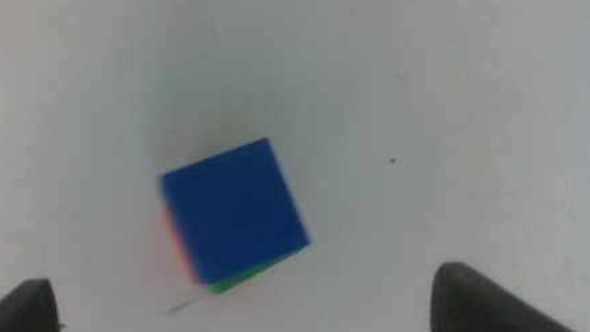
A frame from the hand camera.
Give the horizontal offset in the image from the fingertips to the blue cube at (234, 211). (in m)
left: 0.003 m

How far does the camera sit from the blue cube at (234, 211)? (in m)
0.252 m

